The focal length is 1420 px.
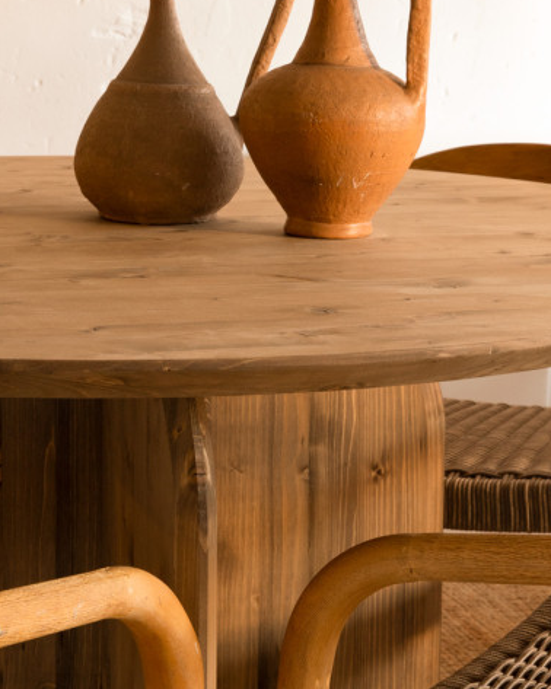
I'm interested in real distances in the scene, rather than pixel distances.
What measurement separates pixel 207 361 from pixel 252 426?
37 centimetres

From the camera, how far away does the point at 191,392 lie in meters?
0.93

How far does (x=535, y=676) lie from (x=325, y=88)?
547 millimetres

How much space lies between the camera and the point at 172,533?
1.16 meters

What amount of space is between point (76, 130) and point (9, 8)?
279 mm

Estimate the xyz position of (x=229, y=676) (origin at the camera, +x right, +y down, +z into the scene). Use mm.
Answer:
(-42, 306, 1319)

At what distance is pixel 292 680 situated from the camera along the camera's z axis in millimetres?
1013

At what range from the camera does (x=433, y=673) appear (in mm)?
1490

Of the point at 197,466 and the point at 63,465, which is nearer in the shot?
the point at 197,466

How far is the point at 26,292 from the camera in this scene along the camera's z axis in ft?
3.74

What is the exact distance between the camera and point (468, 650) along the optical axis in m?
2.43

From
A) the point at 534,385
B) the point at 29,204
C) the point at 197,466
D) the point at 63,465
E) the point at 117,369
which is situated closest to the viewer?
the point at 117,369

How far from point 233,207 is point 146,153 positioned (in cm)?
23

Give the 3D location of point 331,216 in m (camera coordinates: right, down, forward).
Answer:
(0.05, -0.12, 1.37)

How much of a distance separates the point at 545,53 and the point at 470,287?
207 cm

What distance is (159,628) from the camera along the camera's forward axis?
95cm

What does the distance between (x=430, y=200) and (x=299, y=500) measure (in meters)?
0.53

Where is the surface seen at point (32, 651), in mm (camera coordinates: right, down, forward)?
(-240, 305, 1433)

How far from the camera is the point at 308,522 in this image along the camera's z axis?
1339 millimetres

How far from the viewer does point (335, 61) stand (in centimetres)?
131

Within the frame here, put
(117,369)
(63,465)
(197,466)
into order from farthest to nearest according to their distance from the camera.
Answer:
1. (63,465)
2. (197,466)
3. (117,369)

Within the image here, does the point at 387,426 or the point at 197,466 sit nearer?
the point at 197,466

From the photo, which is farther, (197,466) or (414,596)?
(414,596)
